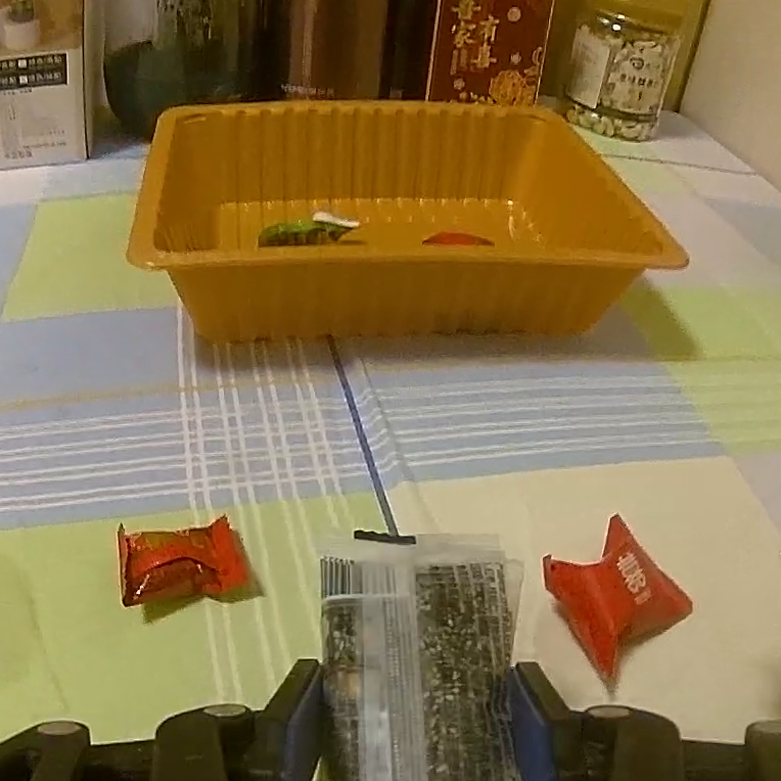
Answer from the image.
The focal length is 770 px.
**Question:** If your gaze crosses the photo side to side and lands on the nut jar at (621,77) earlier than the dark jar at (181,46), which edge is it heading toward, left or right?
**Answer:** left

**Question:** If you reflected this image in a mirror held along its side edge, would the reflection show the brown canister to the left or right of the crinkled red candy at (181,559)?
**Answer:** left

**Question:** Suppose the nut jar at (621,77) is centered in the frame; which way should the camera turn to center the crinkled red candy at (181,559) instead, left or right?
**Answer:** left

**Question:** Suppose wrapping paper unrolled sideways across the frame reached the dark jar at (181,46) first and the brown canister second. Which edge, right or left, did it start at?
**Answer:** left

